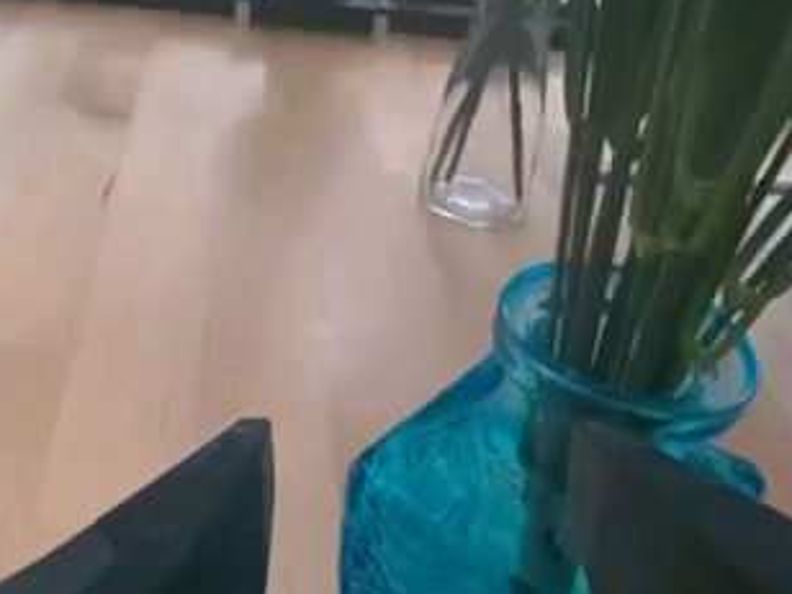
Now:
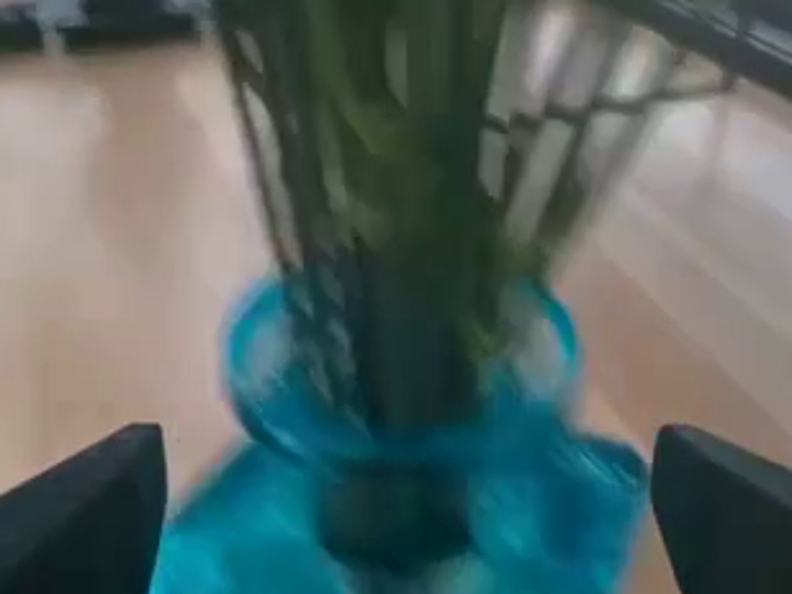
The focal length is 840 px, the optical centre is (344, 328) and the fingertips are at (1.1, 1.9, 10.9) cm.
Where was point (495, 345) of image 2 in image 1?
[704, 356]
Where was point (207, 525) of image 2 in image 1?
[431, 420]
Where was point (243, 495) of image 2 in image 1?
[471, 399]
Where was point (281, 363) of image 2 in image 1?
[532, 321]
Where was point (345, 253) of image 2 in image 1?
[615, 265]
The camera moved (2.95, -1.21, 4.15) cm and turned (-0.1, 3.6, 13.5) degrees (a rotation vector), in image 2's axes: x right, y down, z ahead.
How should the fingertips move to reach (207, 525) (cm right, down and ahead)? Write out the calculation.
Same point in image 1: (431, 420)
Lens distortion: small
Corrected for the turn = (431, 420) rotated by (0.1, -3.6, -13.5) degrees = (397, 401)
Parallax in x = 397 − 207 = 190 px
Pixels from centre = 397 − 344 = 53 px
Depth = (focal length × move right − pixels from centre × move ahead) ÷ parallax = (840 × 2.95 − 53 × 4.15) ÷ 190 = (2478 − 219.95) ÷ 190 = 2258.05 ÷ 190 = 11.9 cm
Right of the camera = (x − centre x) × depth ÷ focal length = (207 − 344) × 11.9 ÷ 840 = -1.9 cm
Down from the camera = (y − centre y) × depth ÷ focal length = (525 − 328) × 11.9 ÷ 840 = 2.8 cm
Offset = (right, down, depth) − fingertips = (-1.9, 2.8, 11.9) − (1.1, 1.9, 10.9) = (-3.0, 0.9, 1.0) cm
Between the fingers? maybe
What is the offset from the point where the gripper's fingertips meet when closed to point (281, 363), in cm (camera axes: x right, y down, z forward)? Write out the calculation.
Same point in image 1: (532, 321)
Lens distortion: small
Corrected for the turn = (532, 321) rotated by (0.1, -3.6, -13.5) degrees = (471, 283)
Parallax in x = 471 − 281 = 190 px
Pixels from centre = 471 − 344 = 127 px
Depth = (focal length × move right − pixels from centre × move ahead) ÷ parallax = (840 × 2.95 − 127 × 4.15) ÷ 190 = (2478 − 527.05) ÷ 190 = 1950.95 ÷ 190 = 10.3 cm
Right of the camera = (x − centre x) × depth ÷ focal length = (281 − 344) × 10.3 ÷ 840 = -0.8 cm
Down from the camera = (y − centre y) × depth ÷ focal length = (363 − 328) × 10.3 ÷ 840 = 0.4 cm
Offset = (right, down, depth) − fingertips = (-0.8, 0.4, 10.3) − (1.1, 1.9, 10.9) = (-1.9, -1.5, -0.6) cm
Between the fingers? maybe
